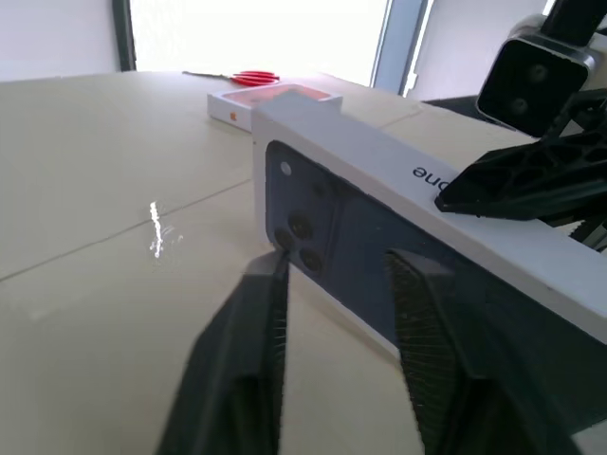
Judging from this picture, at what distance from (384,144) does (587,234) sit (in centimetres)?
8.1

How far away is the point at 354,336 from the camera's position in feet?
0.68

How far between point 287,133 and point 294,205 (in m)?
0.04

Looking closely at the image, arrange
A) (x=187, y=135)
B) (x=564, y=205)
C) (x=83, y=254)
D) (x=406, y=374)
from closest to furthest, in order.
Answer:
(x=406, y=374)
(x=564, y=205)
(x=83, y=254)
(x=187, y=135)

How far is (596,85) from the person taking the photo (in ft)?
0.53

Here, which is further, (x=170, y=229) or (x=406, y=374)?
(x=170, y=229)

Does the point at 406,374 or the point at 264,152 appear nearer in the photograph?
the point at 406,374

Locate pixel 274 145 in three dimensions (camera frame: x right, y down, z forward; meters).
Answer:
(-0.013, -0.037, 0.167)

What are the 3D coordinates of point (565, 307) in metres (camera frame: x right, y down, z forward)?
(0.080, 0.024, 0.112)

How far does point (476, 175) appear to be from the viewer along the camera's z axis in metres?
0.12

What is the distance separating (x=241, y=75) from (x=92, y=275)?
20.22 inches

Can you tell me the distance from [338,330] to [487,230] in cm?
11.2

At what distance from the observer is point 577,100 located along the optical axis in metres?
0.15

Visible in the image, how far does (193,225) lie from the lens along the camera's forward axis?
277mm

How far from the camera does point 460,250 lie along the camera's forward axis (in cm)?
12.9

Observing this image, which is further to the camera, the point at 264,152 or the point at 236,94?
the point at 236,94

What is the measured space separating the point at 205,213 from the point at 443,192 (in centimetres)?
20.7

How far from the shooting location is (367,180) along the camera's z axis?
0.475ft

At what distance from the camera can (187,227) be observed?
0.898ft

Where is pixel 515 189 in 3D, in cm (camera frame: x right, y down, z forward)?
(6.7, -1.3, 11.6)

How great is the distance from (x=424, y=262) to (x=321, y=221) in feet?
0.28

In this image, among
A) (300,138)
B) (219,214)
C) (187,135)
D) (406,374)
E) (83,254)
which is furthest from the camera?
(187,135)

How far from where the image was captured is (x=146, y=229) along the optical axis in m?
0.27
